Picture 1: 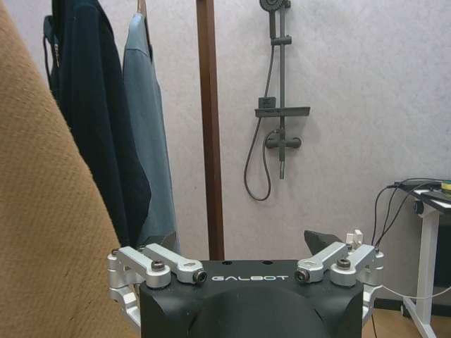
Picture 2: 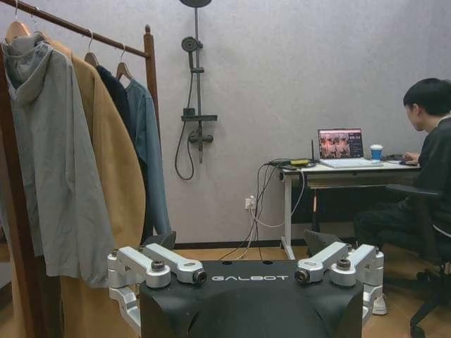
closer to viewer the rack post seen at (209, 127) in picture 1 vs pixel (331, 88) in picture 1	the rack post seen at (209, 127) in picture 1
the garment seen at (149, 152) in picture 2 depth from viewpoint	1.02 m
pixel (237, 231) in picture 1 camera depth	1.69 m
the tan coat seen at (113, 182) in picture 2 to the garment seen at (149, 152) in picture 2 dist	0.23 m
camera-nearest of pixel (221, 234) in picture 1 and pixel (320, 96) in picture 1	pixel (221, 234) in picture 1
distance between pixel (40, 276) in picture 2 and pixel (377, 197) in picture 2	2.14 m
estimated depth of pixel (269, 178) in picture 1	1.52 m
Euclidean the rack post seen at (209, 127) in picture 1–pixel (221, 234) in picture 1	0.33 m
